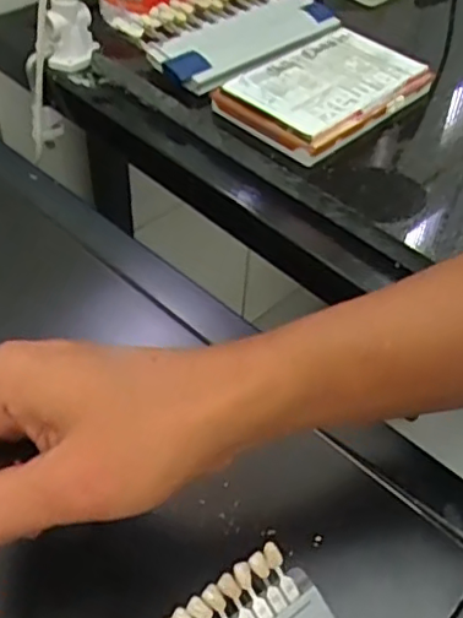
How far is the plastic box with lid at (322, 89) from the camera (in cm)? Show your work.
Edge pixels: (212, 107), (434, 75)
Physical span ≈ 16.7 cm
Apparent span = sqrt((434 - 212)^2 + (107 - 75)^2) = 224 px
Focal length ≈ 690 px
Depth = focal length * physical span / apparent span = 690 * 16.7 / 224 = 51.4 cm
